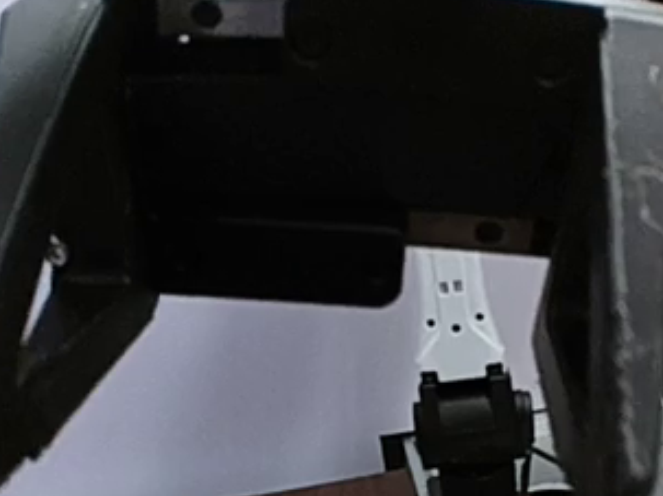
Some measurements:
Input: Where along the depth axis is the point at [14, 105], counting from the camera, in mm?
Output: Seen from the camera, the point at [14, 105] lies at a depth of 98mm.
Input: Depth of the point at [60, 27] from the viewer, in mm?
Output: From the viewpoint of this photo, the point at [60, 27] is 108mm away.
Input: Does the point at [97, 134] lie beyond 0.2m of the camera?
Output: no
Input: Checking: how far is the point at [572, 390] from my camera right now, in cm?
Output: Seen from the camera, the point at [572, 390] lies at a depth of 9.9cm.
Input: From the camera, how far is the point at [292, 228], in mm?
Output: From the viewpoint of this photo, the point at [292, 228] is 142mm away.
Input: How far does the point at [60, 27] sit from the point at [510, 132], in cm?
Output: A string stretched from the point at [510, 132] to the point at [60, 27] would measure 7.9cm.
